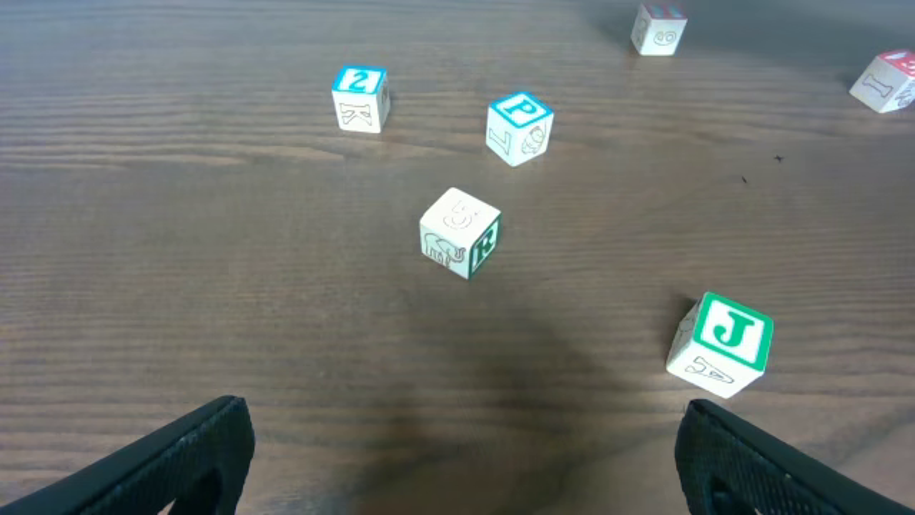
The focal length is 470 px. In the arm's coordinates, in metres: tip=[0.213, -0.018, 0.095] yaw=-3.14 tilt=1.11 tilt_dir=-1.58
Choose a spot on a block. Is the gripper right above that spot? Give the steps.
Block: pixel (722, 341)
Going straight down, the gripper lands at: (450, 511)
Gap right in the picture ≈ 0.113 m
Gap up in the picture ≈ 0.059 m
Picture right, in the arm's axes = (cos(yaw), sin(yaw)) = (cos(-3.14), sin(-3.14)) = (-1.000, -0.002)
Picture up, in the arm's axes = (-sin(yaw), cos(yaw)) = (0.002, -1.000)
Move = gap right × picture right + gap up × picture up = 0.113 × (-1.000, -0.002) + 0.059 × (0.002, -1.000) = (-0.113, -0.059) m
Goal = tip + move = (0.213, -0.018) + (-0.113, -0.059) = (0.100, -0.077) m
Distance to move = √((-0.113)² + (-0.059)²) = 0.127 m
Lined up (within 0.02 m)? 0.127 ≥ 0.02, so no
